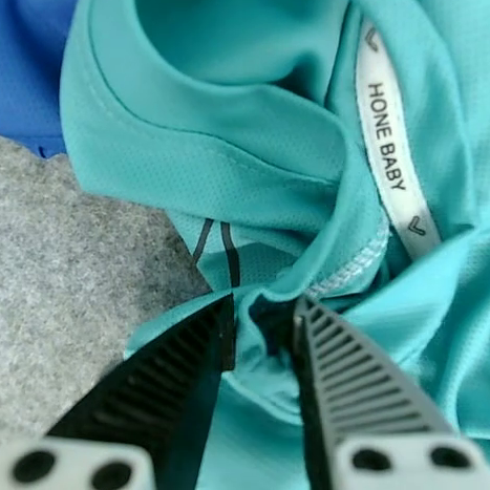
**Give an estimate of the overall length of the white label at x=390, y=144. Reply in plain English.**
Lengthwise, the white label at x=390, y=144 comes in at around 6.0 centimeters.

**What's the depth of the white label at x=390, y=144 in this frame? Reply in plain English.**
The depth at the white label at x=390, y=144 is 12.4 centimeters.

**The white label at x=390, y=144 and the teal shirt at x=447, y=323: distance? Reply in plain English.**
Measured in 3D, the distance from the white label at x=390, y=144 to the teal shirt at x=447, y=323 is 5.4 centimeters.

